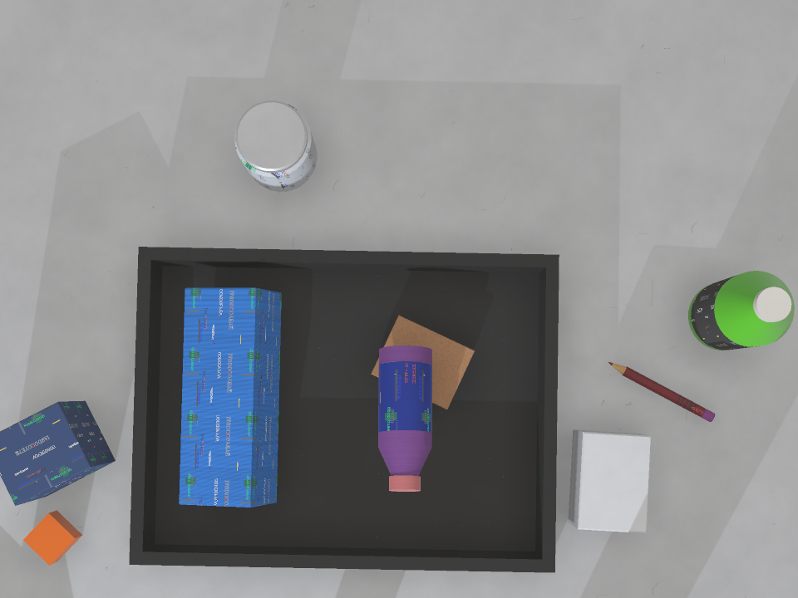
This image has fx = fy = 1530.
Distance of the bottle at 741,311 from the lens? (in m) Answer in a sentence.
It's about 1.35 metres away.
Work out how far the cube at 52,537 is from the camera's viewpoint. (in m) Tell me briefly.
1.48 metres.
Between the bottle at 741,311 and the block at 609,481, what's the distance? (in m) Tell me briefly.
Around 0.21 metres, point to point.
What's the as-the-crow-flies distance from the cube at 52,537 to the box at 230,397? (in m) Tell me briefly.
Around 0.23 metres, point to point.
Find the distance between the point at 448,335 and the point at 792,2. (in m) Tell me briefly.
Just about 0.48 metres.
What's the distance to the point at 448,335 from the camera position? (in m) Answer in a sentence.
The depth is 1.52 metres.
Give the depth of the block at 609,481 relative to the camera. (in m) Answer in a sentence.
The camera is 1.43 metres from the block at 609,481.
